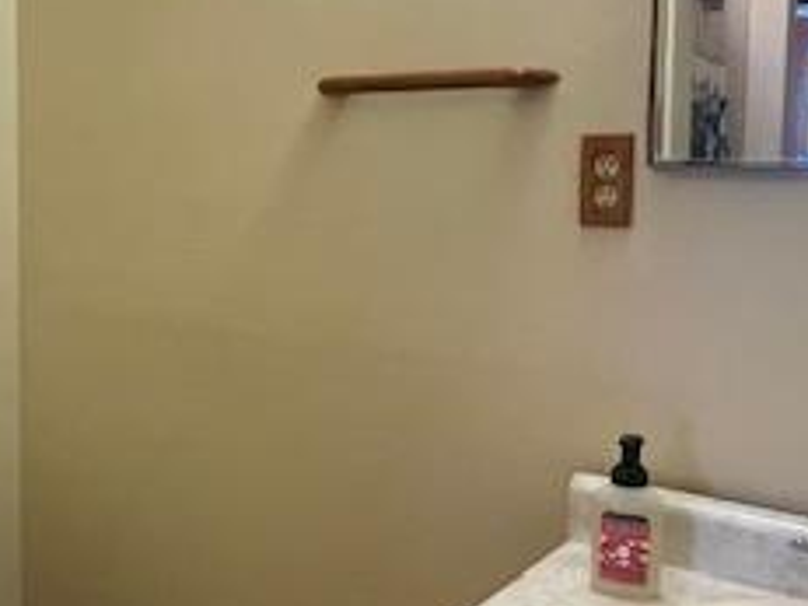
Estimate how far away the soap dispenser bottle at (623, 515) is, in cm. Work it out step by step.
Opposite edges: (624, 433), (623, 596)
True size ~ 18.7 cm
Size in the image = sqrt((624 - 623)**2 + (596 - 433)**2) = 163 px
Focal length ~ 920 px
Depth = focal length * true size / size in the image = 920 * 18.7 / 163 = 105.5 cm
